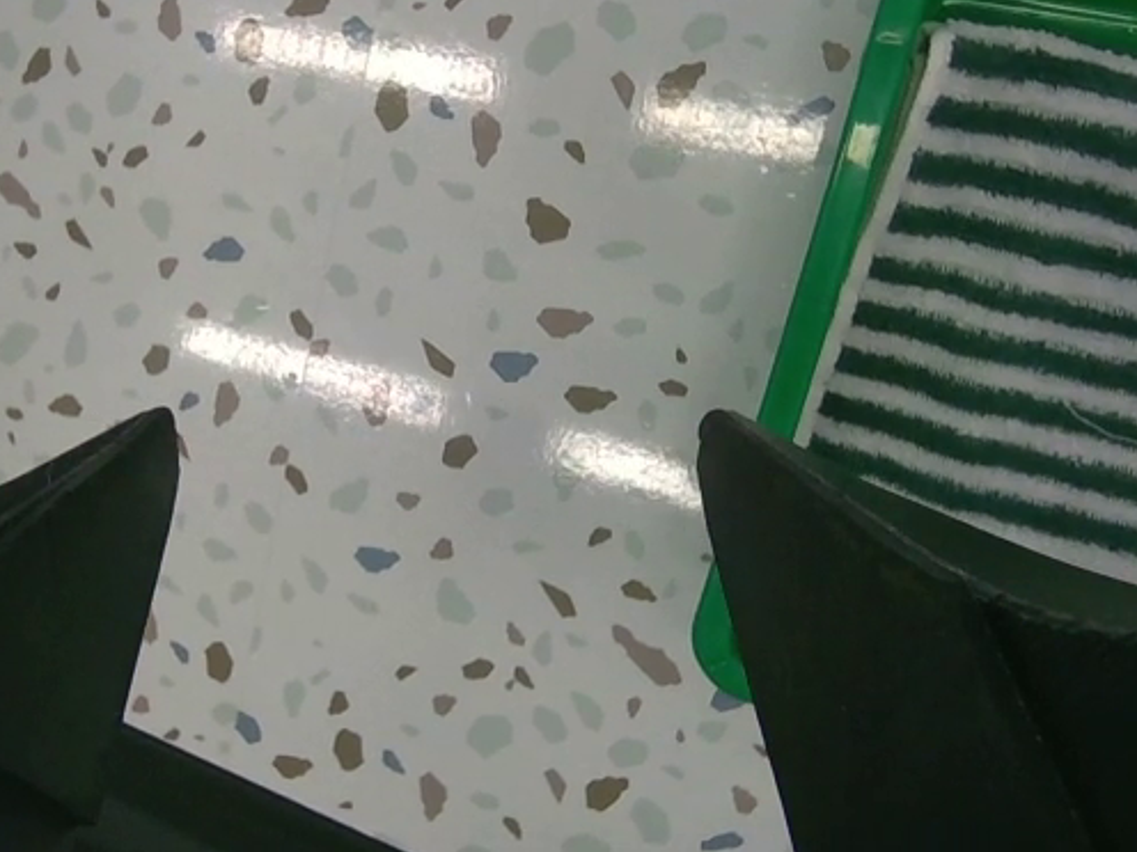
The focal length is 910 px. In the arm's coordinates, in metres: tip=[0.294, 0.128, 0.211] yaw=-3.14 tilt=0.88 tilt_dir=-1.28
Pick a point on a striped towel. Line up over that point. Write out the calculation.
Striped towel: pixel (989, 367)
Where the gripper would land: (616, 347)
Gap right in the picture ≈ 0.118 m
Gap up in the picture ≈ -0.001 m
Picture right, in the arm's axes = (cos(yaw), sin(yaw)) = (cos(-3.14), sin(-3.14)) = (-1.000, -0.002)
Picture up, in the arm's axes = (-sin(yaw), cos(yaw)) = (0.002, -1.000)
Move = gap right × picture right + gap up × picture up = 0.118 × (-1.000, -0.002) + (-0.001) × (0.002, -1.000) = (-0.118, 0.001) m
Target = tip + move = (0.294, 0.128) + (-0.118, 0.001) = (0.176, 0.129) m
Length of the move = √((-0.118)² + 0.001²) = 0.118 m
Lined up to begin with (within 0.02 m)? 0.118 ≥ 0.02, so no
